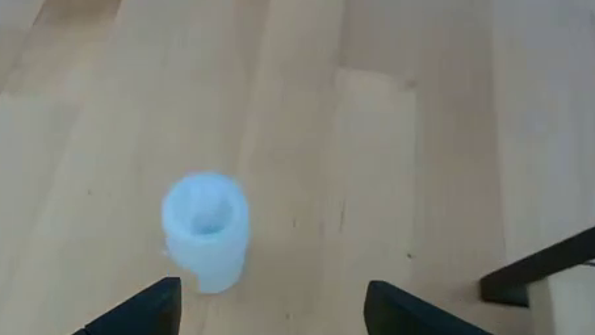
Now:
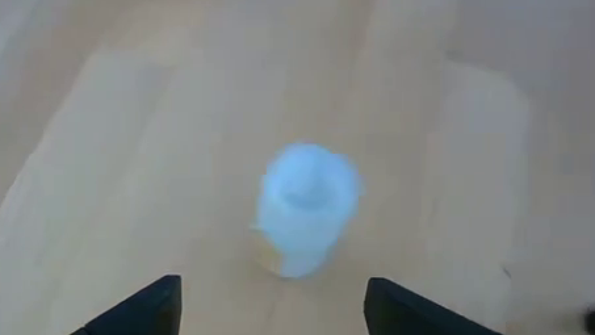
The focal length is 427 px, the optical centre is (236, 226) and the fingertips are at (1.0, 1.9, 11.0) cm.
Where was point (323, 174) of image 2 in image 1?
[216, 201]
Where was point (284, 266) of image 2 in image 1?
[201, 285]
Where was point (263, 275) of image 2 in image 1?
[188, 291]
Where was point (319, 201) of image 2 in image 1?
[218, 225]
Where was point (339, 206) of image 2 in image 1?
[238, 227]
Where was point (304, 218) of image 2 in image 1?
[206, 242]
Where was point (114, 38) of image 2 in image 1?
[21, 79]
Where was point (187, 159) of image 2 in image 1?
[102, 189]
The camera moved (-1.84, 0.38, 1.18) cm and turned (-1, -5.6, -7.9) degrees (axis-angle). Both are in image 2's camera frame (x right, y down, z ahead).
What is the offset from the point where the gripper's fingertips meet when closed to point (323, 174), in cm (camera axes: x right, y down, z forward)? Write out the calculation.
Match in image 1: (216, 201)
Lens distortion: small
Corrected for the turn = (216, 201) rotated by (1, 5.6, 7.9) degrees = (262, 194)
Shift in x = 262 - 323 = -61 px
Pixels from centre = 262 - 236 = 26 px
Depth = (focal length * move right - pixels from centre * move ahead) / shift = (427 * (-1.84) - 26 * 1.18) / (-61) = (-785.68 - 30.68) / (-61) = -816.36 / (-61) = 13.4 cm
Right of the camera = (x - centre x) * depth / focal length = (323 - 236) * 13.4 / 427 = 2.7 cm
Down from the camera = (y - centre y) * depth / focal length = (174 - 226) * 13.4 / 427 = -1.6 cm
From the fingertips = (right, down, depth) - fingertips = (2.7, -1.6, 13.4) - (1.0, 1.9, 11.0) = (1.7, -3.5, 2.4) cm
Between the fingers? no
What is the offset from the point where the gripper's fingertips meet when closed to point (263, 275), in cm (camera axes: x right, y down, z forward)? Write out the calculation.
Match in image 1: (188, 291)
Lens distortion: small
Corrected for the turn = (188, 291) rotated by (1, 5.6, 7.9) degrees = (222, 279)
Shift in x = 222 - 263 = -41 px
Pixels from centre = 222 - 236 = -14 px
Depth = (focal length * move right - pixels from centre * move ahead) / shift = (427 * (-1.84) - (-14) * 1.18) / (-41) = (-785.68 - (-16.52)) / (-41) = -769.16 / (-41) = 18.8 cm
Right of the camera = (x - centre x) * depth / focal length = (263 - 236) * 18.8 / 427 = 1.2 cm
Down from the camera = (y - centre y) * depth / focal length = (275 - 226) * 18.8 / 427 = 2.2 cm
From the fingertips = (right, down, depth) - fingertips = (1.2, 2.2, 18.8) - (1.0, 1.9, 11.0) = (0.2, 0.3, 7.8) cm
Between the fingers? no
